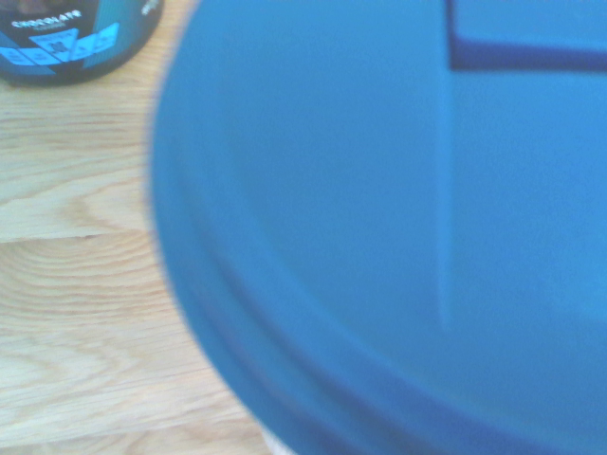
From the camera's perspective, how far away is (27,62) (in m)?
0.29

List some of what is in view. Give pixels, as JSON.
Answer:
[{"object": "lid", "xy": [397, 238]}]
